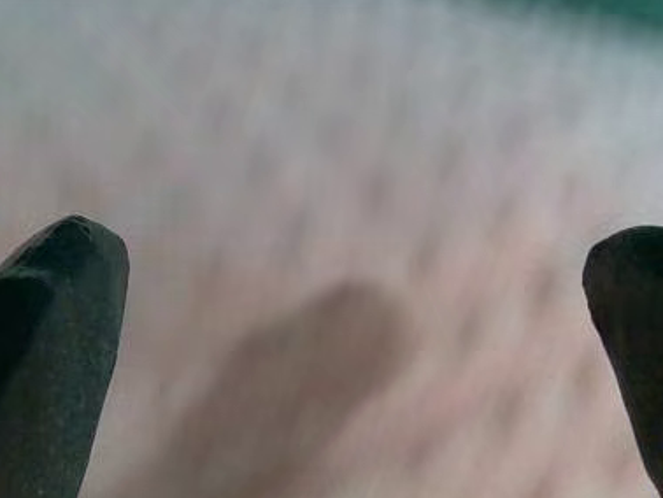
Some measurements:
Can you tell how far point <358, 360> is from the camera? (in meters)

0.144 meters.

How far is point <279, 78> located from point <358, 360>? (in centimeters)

7.8 centimeters.

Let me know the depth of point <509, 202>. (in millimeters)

164 millimeters.

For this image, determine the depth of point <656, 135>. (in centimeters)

18.7 centimeters.

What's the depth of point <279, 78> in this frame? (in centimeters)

18.1 centimeters.

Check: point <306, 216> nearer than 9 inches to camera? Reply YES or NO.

YES.

